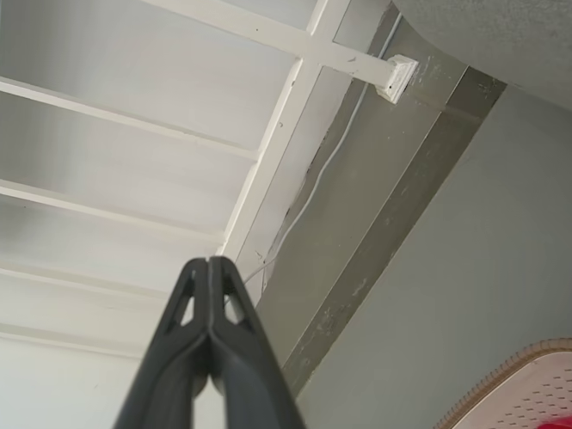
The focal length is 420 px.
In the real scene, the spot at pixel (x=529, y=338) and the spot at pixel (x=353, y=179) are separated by 39 centimetres, point to point.
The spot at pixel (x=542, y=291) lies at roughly 55 centimetres from the camera.
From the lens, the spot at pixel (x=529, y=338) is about 54 centimetres away.
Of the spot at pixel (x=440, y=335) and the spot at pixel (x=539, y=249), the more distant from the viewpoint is the spot at pixel (x=440, y=335).
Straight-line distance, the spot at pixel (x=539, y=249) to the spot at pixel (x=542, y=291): 5 centimetres.
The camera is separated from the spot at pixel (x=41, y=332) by 90 centimetres.
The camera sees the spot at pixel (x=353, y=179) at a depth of 84 centimetres.
